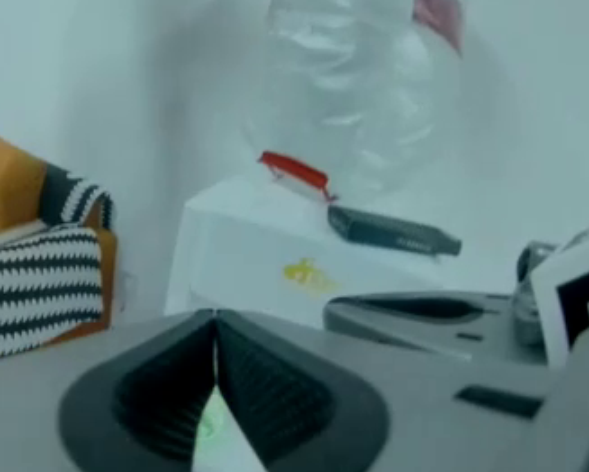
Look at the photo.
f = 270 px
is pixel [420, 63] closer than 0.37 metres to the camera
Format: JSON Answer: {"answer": true}
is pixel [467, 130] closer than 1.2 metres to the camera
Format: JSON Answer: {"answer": true}
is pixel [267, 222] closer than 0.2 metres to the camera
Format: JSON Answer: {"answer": false}
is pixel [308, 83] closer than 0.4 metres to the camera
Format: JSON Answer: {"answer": true}
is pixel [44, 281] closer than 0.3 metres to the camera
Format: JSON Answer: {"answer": false}
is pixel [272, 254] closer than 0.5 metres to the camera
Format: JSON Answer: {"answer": true}
